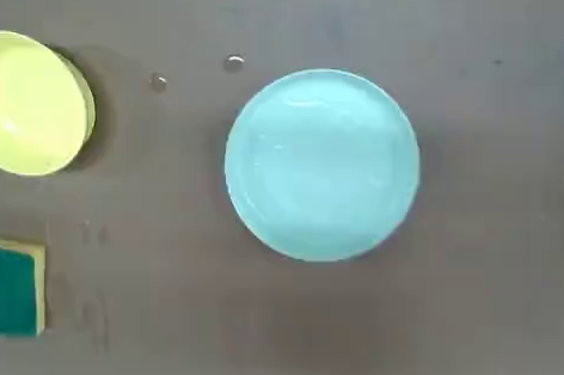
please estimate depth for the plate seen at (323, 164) about 453 mm
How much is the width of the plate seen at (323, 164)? about 186 mm
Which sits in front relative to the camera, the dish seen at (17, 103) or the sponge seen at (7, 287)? the dish
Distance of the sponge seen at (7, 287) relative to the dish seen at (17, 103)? about 196 mm
